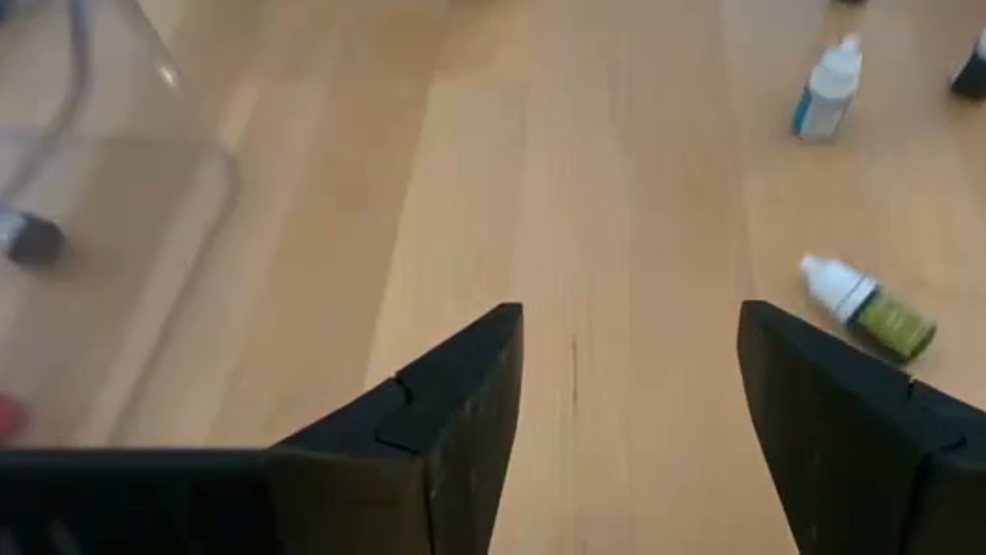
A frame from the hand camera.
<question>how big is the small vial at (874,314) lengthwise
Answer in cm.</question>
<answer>5.1</answer>
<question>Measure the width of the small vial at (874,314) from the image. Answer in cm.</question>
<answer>1.9</answer>
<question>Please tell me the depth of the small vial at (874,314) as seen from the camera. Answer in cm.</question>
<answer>21.5</answer>
